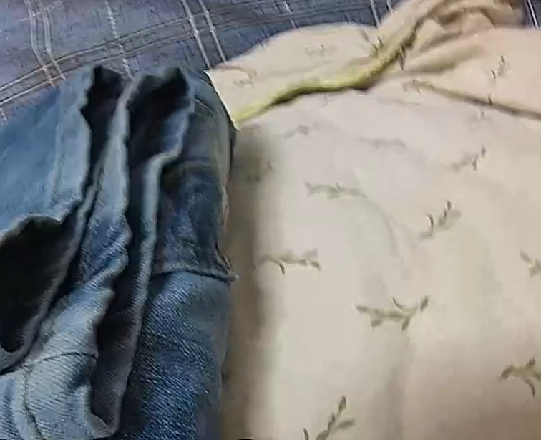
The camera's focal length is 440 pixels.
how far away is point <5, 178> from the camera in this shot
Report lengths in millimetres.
Estimated at 163 mm.

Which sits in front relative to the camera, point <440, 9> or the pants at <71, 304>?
The pants at <71, 304> is nearer the lens.

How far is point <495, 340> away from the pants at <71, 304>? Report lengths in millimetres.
Close to 118 mm.

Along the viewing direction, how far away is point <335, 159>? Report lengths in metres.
Looks like 0.214 m.

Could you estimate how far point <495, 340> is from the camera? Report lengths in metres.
I'd estimate 0.117 m.

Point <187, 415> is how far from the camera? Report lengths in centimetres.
Close to 9.0 cm.

